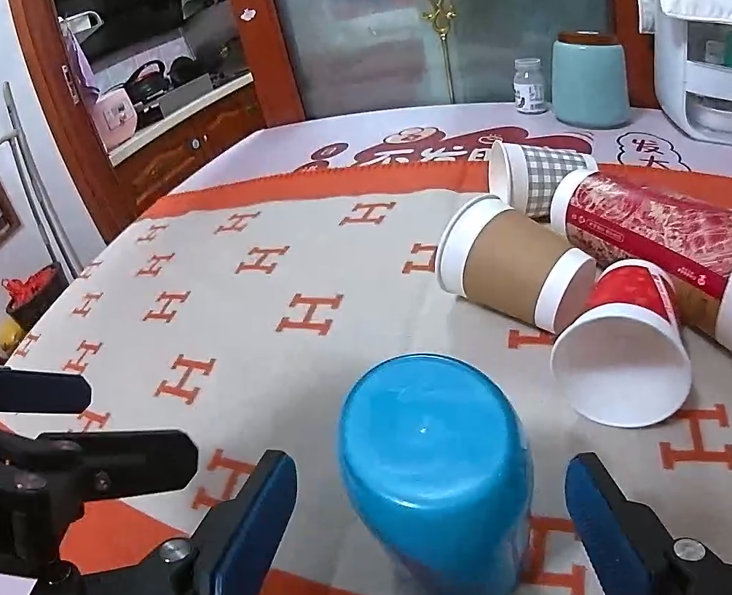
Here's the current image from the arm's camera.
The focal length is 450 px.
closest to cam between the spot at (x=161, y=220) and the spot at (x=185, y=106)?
spot at (x=161, y=220)
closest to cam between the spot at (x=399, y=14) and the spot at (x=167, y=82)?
spot at (x=399, y=14)
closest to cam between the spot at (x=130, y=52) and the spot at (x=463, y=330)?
spot at (x=463, y=330)
